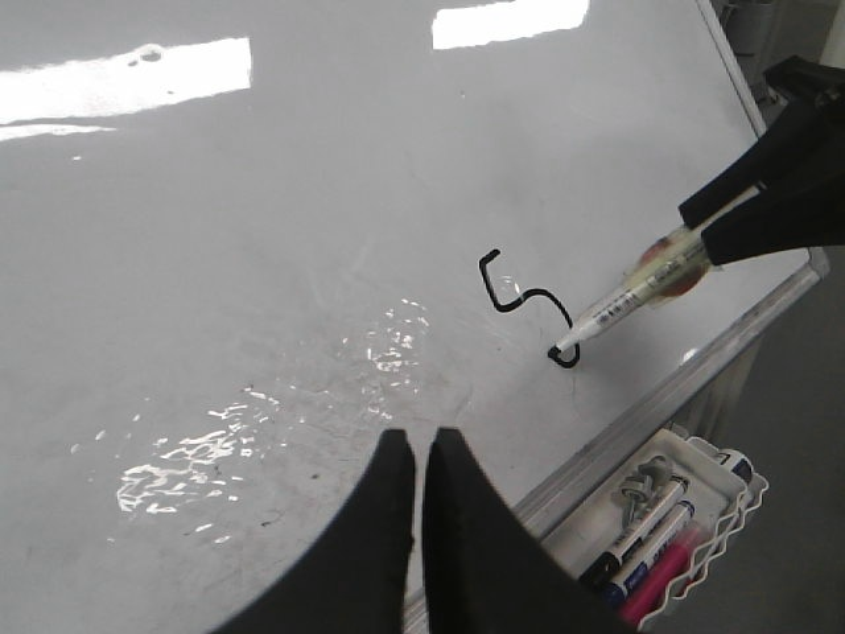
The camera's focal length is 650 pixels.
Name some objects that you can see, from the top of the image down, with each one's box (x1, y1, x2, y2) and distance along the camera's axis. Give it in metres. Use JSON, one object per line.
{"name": "white plastic basket", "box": [547, 429, 768, 631], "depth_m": 0.555}
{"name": "red marker", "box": [618, 523, 706, 627], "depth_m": 0.490}

